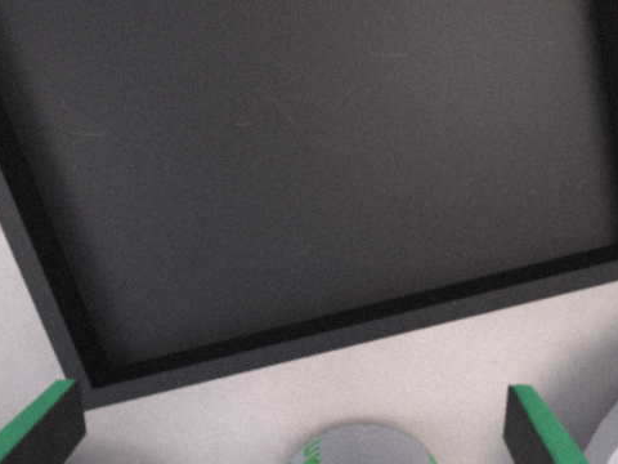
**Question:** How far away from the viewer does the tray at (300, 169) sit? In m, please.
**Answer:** 0.175 metres.

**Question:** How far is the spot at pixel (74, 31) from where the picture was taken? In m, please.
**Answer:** 0.168 metres.

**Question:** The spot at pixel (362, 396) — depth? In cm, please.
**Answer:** 19.8 centimetres.

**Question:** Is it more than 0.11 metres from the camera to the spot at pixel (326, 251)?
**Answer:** Yes.

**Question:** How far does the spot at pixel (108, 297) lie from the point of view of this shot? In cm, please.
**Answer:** 18.9 centimetres.

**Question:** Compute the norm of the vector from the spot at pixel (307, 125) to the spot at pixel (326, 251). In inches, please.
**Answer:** 1.7 inches.

